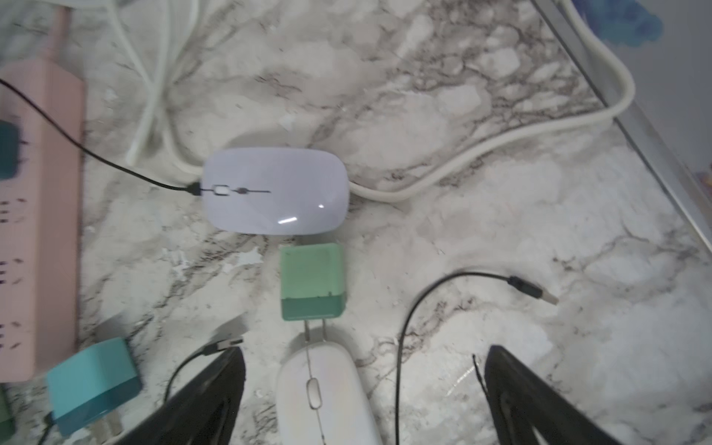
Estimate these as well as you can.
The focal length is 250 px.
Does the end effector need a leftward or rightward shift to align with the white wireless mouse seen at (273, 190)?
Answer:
left
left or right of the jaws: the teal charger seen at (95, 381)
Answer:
left
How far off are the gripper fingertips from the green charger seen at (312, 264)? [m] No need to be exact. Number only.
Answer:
0.08
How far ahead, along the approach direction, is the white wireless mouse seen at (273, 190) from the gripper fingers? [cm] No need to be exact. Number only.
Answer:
10
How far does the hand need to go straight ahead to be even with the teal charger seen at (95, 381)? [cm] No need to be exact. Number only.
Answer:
4
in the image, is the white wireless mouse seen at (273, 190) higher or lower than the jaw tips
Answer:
higher
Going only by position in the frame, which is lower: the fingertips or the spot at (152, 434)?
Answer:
the spot at (152, 434)
